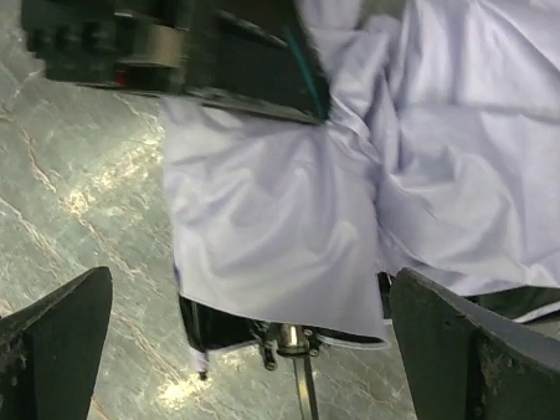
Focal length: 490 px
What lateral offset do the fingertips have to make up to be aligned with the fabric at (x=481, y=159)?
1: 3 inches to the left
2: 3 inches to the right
2
